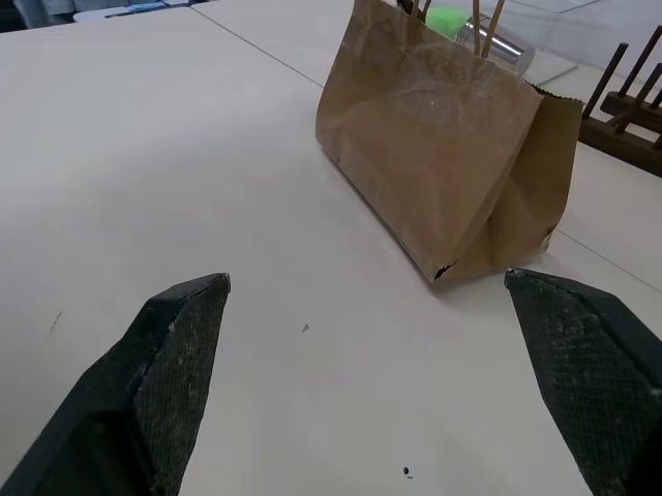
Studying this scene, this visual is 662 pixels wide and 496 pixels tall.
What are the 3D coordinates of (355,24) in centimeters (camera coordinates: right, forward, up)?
(2.2, 30.9, 17.0)

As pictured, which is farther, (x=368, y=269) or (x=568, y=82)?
(x=568, y=82)

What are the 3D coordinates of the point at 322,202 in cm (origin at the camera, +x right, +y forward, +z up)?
(-0.3, 33.1, 3.7)

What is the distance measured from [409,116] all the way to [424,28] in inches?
2.19

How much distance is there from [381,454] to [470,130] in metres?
0.183

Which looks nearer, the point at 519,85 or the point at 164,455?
the point at 164,455

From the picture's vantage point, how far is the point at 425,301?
0.267 metres

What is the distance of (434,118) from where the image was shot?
0.260 m

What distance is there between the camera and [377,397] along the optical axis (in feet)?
0.701

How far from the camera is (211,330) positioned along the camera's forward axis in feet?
0.298

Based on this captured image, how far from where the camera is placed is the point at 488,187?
0.747 ft

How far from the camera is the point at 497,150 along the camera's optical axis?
0.224 m

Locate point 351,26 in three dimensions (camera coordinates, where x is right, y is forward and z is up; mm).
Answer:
(19, 314, 171)

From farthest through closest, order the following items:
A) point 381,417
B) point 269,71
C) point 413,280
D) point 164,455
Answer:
1. point 269,71
2. point 413,280
3. point 381,417
4. point 164,455

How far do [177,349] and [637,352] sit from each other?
7.4 centimetres

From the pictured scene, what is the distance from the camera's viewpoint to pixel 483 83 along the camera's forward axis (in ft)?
0.759

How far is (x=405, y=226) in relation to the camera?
0.278 meters

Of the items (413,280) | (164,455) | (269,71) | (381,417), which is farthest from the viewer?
(269,71)

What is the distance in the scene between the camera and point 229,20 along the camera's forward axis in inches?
23.45

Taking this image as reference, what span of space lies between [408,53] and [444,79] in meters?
0.040

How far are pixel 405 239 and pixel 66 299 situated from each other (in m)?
0.219

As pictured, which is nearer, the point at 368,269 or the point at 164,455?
the point at 164,455
